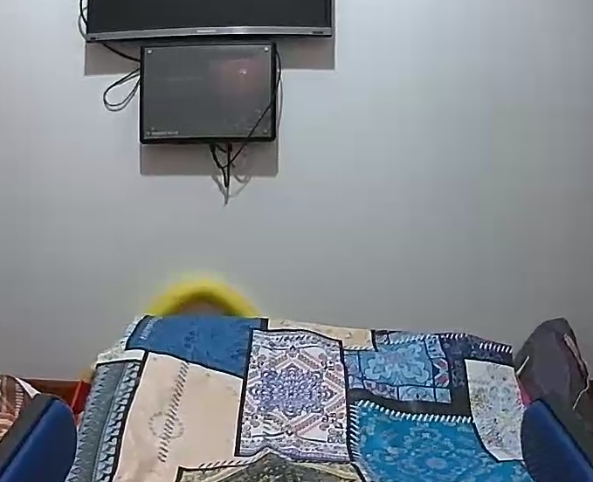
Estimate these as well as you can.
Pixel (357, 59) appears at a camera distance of 1.6 m.
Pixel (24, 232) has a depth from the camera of 1.6 m.
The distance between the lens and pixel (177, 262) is 1.6 m.
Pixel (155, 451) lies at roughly 0.7 m from the camera.
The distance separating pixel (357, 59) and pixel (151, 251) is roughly 0.9 m.
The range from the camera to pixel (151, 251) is 1.6 m.
